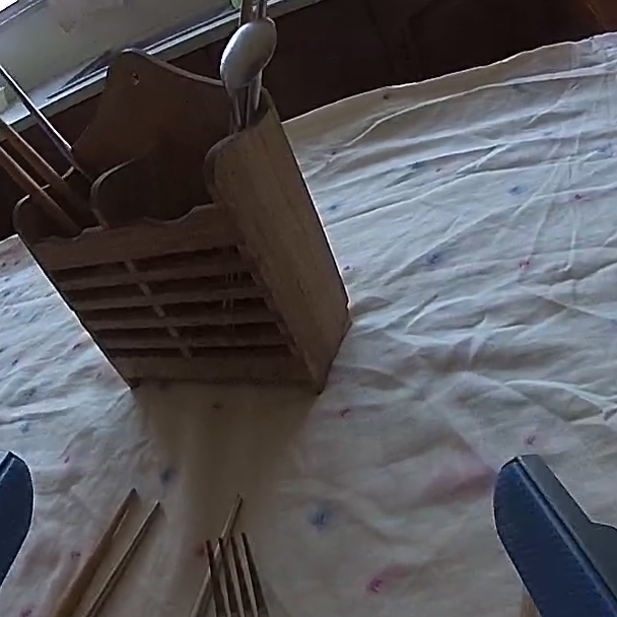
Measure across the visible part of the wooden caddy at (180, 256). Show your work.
Physical size ≈ 18.6 cm
Endpoints: (108, 76), (230, 381)
Size in the image = √((230 − 108)² + (381 − 76)²) = 328 px
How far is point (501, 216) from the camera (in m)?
0.376
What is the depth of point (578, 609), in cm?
7.5
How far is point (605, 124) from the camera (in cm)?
40.7
